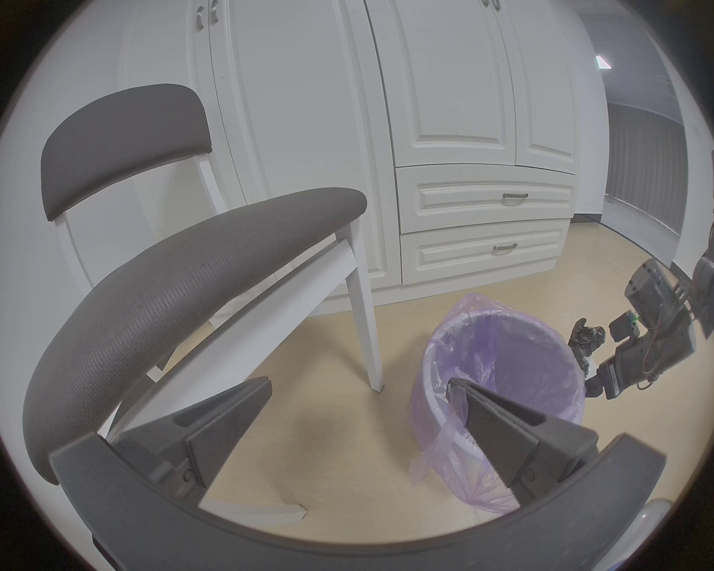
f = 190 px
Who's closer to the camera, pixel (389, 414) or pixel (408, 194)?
Pixel (389, 414).

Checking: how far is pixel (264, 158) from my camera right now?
Roughly 0.398 m.

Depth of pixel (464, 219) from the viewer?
Roughly 0.518 m.

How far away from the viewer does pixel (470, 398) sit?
Roughly 0.068 m.

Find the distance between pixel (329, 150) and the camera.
Roughly 0.404 m.

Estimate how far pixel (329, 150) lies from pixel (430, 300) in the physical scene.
Roughly 0.574 m.

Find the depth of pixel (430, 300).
Roughly 0.676 m.

